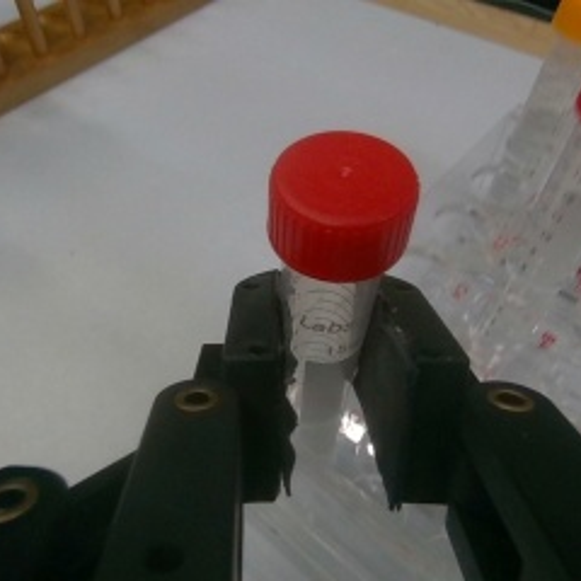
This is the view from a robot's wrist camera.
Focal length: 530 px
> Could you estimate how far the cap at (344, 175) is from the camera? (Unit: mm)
61
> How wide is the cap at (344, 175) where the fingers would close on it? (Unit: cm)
1.7
